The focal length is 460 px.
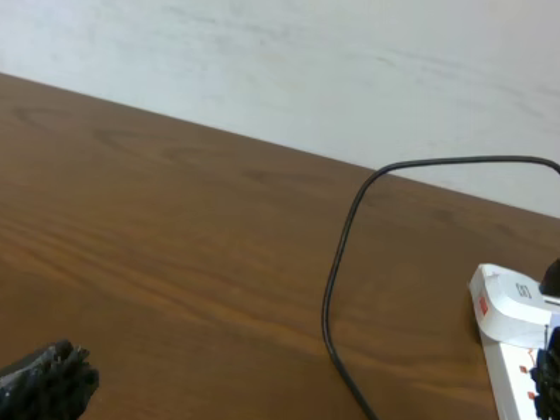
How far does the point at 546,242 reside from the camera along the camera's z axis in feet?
1.644

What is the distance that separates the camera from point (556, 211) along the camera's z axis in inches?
21.96

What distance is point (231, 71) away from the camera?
0.579 metres

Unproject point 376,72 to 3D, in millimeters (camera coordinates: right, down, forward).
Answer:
(114, -161, 533)

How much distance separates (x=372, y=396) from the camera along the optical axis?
29.8 cm

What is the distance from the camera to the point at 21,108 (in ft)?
1.924

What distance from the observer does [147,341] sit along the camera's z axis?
30.8 cm

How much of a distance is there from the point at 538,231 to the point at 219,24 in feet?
1.480

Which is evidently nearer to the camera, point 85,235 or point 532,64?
point 85,235

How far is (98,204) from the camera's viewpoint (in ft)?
1.424

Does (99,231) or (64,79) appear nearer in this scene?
(99,231)

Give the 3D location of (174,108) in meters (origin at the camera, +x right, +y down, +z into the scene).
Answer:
(-0.141, -0.137, 0.625)

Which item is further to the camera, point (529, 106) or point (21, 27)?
point (21, 27)

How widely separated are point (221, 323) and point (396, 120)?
346 mm

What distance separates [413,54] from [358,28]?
6.9 centimetres

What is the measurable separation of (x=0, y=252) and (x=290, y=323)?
22.8 cm

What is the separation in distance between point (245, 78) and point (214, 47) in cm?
5.3

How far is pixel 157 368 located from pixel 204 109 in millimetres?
399

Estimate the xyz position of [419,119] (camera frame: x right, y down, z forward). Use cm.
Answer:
(16.8, -10.9, 54.5)

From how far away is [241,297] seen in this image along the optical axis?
0.357 m

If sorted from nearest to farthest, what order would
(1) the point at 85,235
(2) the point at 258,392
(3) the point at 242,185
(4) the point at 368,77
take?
(2) the point at 258,392 < (1) the point at 85,235 < (3) the point at 242,185 < (4) the point at 368,77

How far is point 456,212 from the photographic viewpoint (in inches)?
20.79

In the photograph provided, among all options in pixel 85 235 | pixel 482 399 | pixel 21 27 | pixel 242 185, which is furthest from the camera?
pixel 21 27
